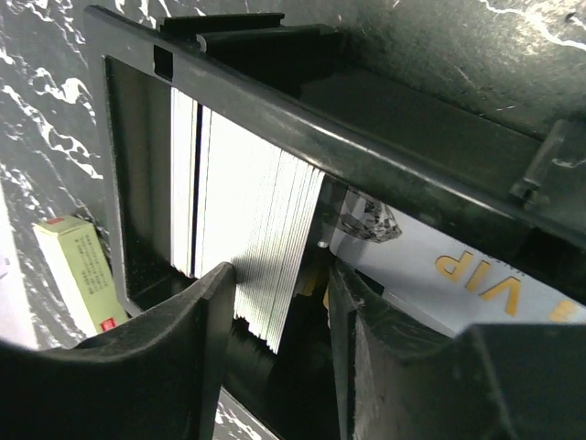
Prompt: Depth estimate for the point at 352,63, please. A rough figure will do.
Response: 15 cm

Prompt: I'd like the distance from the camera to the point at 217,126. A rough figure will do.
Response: 12 cm

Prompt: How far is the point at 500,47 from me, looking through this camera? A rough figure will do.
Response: 12 cm

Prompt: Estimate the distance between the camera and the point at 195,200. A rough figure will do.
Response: 14 cm

